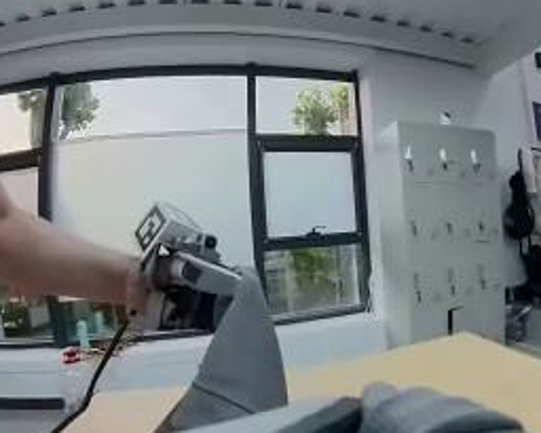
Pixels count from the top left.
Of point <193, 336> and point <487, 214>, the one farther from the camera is point <193, 336>.
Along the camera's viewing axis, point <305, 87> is 2.78 meters out.
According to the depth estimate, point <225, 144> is 2.69 meters from the camera.
